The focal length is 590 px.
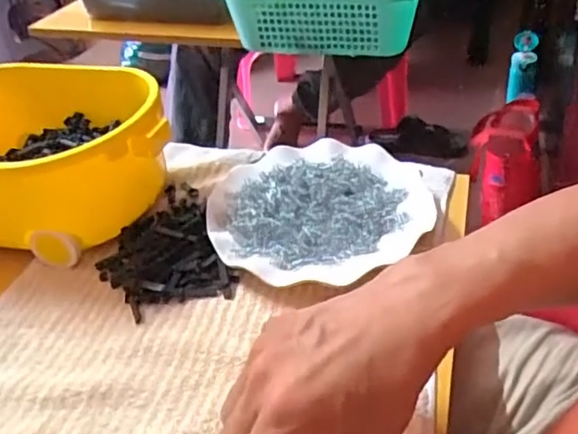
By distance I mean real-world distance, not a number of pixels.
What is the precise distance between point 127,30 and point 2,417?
68.4 centimetres

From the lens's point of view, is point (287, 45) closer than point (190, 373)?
No

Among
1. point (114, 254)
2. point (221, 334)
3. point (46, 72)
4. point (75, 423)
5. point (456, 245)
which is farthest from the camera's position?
point (46, 72)

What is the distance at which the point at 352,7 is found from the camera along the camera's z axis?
2.398 feet

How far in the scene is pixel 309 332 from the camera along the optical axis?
30.7 centimetres

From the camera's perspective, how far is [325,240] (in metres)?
0.47

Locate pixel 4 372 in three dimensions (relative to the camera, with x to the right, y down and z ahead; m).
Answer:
(-0.185, 0.100, 0.426)

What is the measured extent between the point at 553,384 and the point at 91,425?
308 mm

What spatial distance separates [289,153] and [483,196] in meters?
0.68

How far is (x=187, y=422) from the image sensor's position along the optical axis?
38.0cm

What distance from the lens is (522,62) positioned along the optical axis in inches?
56.40

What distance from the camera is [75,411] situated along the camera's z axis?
0.40m

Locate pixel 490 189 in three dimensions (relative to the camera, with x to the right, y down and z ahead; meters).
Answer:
(0.389, -0.053, 1.093)

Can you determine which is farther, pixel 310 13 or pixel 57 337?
pixel 310 13

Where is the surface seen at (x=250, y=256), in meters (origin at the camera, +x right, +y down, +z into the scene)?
(-0.028, 0.029, 0.463)

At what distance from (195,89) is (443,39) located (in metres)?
0.91

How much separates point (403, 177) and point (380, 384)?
0.28m

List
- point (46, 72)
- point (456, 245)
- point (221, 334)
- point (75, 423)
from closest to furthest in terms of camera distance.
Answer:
1. point (456, 245)
2. point (75, 423)
3. point (221, 334)
4. point (46, 72)

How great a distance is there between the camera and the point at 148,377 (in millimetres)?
409

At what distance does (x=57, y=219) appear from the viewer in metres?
0.47

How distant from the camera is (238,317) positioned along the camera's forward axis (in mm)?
440

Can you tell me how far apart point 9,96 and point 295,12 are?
35.5 centimetres
